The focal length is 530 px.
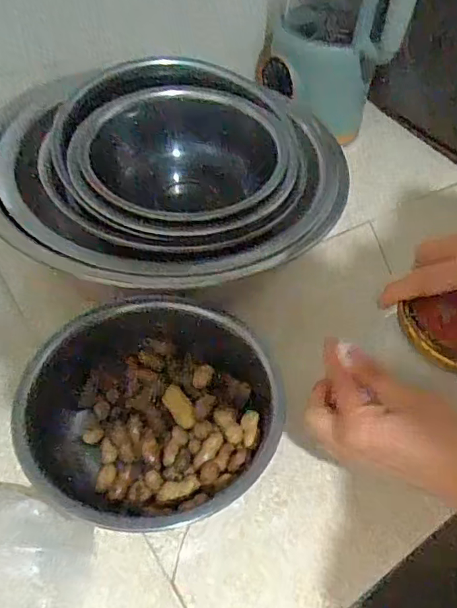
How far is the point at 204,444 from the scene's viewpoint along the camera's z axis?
1.298 ft

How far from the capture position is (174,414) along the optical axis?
420mm

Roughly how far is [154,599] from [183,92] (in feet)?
1.473

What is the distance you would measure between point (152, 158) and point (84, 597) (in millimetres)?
404

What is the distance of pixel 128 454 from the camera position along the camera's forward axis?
1.356 feet

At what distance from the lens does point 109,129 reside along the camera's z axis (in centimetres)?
54.9

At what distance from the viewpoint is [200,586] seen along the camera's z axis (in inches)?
14.52

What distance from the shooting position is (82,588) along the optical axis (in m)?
0.360

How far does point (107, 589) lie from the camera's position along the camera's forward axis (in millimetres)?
362

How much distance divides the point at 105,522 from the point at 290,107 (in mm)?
461

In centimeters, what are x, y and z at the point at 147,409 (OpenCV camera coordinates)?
(-6.4, 8.4, 42.9)

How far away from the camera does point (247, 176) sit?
1.862 feet

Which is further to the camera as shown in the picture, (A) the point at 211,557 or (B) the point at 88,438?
(B) the point at 88,438

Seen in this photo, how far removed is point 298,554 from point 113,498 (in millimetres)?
141

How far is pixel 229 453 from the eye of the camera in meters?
0.392

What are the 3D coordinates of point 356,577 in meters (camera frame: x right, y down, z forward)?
(0.091, 0.195, 0.375)

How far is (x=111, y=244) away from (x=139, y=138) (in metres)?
0.164

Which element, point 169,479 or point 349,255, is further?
point 349,255

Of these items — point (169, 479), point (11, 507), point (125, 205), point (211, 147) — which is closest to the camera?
point (11, 507)

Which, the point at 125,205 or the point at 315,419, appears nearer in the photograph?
the point at 315,419

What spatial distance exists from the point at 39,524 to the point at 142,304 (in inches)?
6.90

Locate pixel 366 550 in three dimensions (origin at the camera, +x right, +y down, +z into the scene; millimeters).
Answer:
(102, 181, 386)

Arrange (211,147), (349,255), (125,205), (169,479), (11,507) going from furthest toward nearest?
(349,255) > (211,147) > (125,205) > (169,479) > (11,507)
